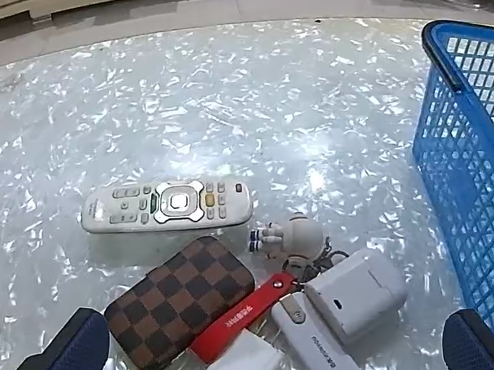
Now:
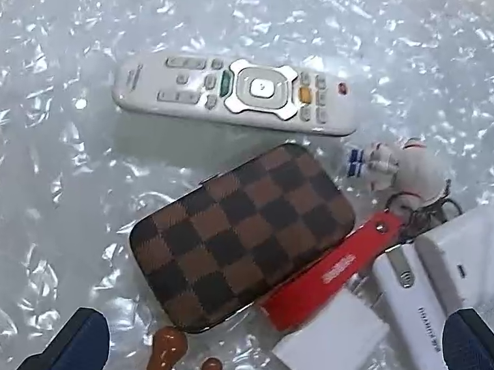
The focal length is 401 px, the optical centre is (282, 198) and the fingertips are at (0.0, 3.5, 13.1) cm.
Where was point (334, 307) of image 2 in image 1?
[237, 343]
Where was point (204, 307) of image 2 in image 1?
[154, 353]
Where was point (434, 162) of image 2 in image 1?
[312, 228]
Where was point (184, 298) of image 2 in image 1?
[140, 349]
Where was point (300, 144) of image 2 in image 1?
[211, 235]
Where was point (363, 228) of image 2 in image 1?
[263, 286]
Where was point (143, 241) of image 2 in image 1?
[112, 316]
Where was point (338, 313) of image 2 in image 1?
[240, 347]
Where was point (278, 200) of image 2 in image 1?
[196, 277]
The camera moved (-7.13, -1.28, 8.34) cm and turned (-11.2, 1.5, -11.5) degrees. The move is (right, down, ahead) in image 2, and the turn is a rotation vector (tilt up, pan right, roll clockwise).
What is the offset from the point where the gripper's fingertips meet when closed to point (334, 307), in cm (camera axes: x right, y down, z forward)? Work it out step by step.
In image 1: (237, 343)
Lens distortion: small
With the camera's turn undone = (237, 343) rotated by (11.2, -1.5, 11.5) degrees = (210, 248)
Disparity in x = 210 - 334 = -124 px
Pixels from centre = 210 - 282 = -72 px
Depth = (focal length * move right - pixels from centre * move ahead) / disparity = (401 * (-7.13) - (-72) * 8.34) / (-124) = (-2859.13 - (-600.48)) / (-124) = -2258.65 / (-124) = 18.2 cm
Right of the camera: about 2.5 cm
Down from the camera: about 5.1 cm
From the fingertips = (right, down, depth) - fingertips = (2.5, 5.1, 18.2) - (0.0, 3.5, 13.1) = (2.5, 1.6, 5.1) cm
Is that point where the fingertips would close? no
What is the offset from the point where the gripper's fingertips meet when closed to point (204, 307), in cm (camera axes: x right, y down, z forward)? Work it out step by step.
In image 1: (154, 353)
Lens distortion: too large to triangulate
Depth by eye: about 17.1 cm
Right of the camera: about -3.4 cm
Down from the camera: about 4.8 cm
From the fingertips = (right, down, depth) - fingertips = (-3.4, 4.8, 17.1) - (0.0, 3.5, 13.1) = (-3.4, 1.3, 4.0) cm
Is that point where the fingertips would close? no
